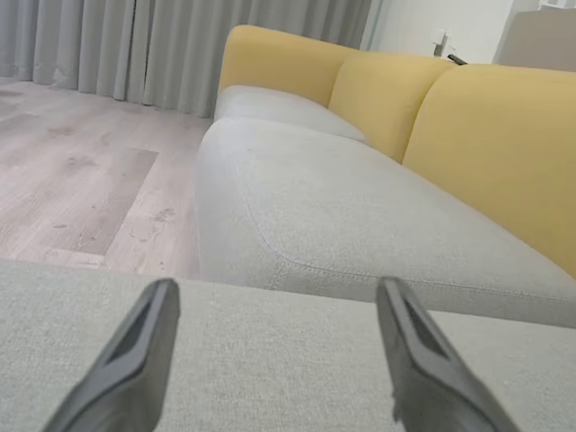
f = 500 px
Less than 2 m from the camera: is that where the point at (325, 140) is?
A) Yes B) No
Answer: A
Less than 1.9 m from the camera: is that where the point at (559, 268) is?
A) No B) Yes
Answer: B
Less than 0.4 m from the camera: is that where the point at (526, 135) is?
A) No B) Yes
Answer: A
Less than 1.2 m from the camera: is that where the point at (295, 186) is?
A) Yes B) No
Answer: A
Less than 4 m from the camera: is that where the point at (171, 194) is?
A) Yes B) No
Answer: A
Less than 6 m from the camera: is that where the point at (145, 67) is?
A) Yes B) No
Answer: A
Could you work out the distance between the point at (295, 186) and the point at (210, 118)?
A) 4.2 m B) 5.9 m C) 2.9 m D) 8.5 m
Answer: C
